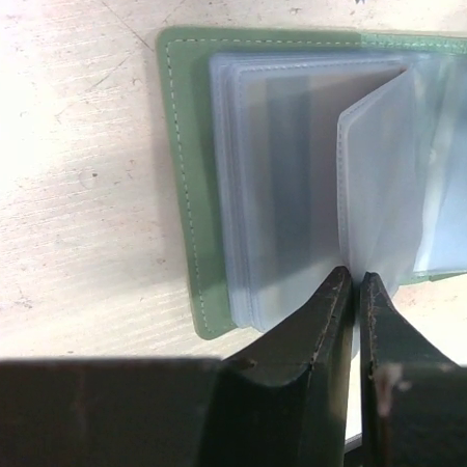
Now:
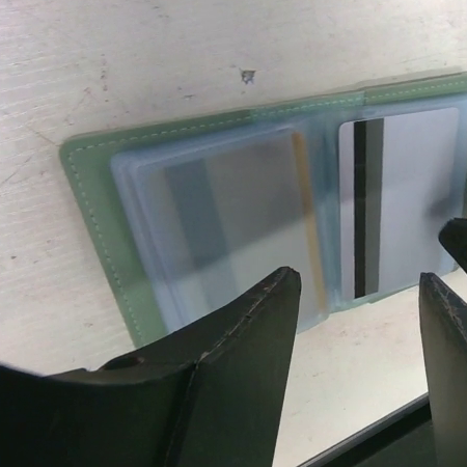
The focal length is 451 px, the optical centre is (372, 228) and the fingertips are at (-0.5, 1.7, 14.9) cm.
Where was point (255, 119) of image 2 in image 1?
[364, 47]
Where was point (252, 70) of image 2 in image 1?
out of view
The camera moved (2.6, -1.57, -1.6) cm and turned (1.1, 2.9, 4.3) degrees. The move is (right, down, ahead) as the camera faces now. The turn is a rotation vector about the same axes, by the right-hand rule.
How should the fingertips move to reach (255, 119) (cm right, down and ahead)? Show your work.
In image 1: (364, 47)
Lens distortion: small
Without the rotation = (364, 47) rotated by (-1.1, -2.9, -4.3) degrees = (328, 58)
Shift in x = 328 − 255 = 73 px
Pixels from centre = 328 − 372 = -44 px
Depth = (focal length × move right − pixels from centre × move ahead) / shift = (451 × 2.6 − (-44) × (-1.6)) / 73 = (1172.6 − 70.4) / 73 = 1102.2 / 73 = 15.1 cm
Right of the camera = (x − centre x) × depth / focal length = (255 − 372) × 15.1 / 451 = -3.9 cm
Down from the camera = (y − centre y) × depth / focal length = (119 − 228) × 15.1 / 451 = -3.6 cm
Offset = (right, down, depth) − fingertips = (-3.9, -3.6, 15.1) − (-0.5, 1.7, 14.9) = (-3.4, -5.3, 0.2) cm
Between the fingers? no
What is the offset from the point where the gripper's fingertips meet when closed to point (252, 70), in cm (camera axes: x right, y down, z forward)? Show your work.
In image 1: out of view, so can't triangulate
Estimated depth ≈ 15.0 cm
Right of the camera = (x − centre x) × depth / focal length = (252 − 372) × 15.0 / 451 = -4.0 cm
Down from the camera = (y − centre y) × depth / focal length = (70 − 228) × 15.0 / 451 = -5.3 cm
Offset = (right, down, depth) − fingertips = (-4.0, -5.3, 15.0) − (-0.5, 1.7, 14.9) = (-3.5, -7.0, 0.1) cm
Between the fingers? no
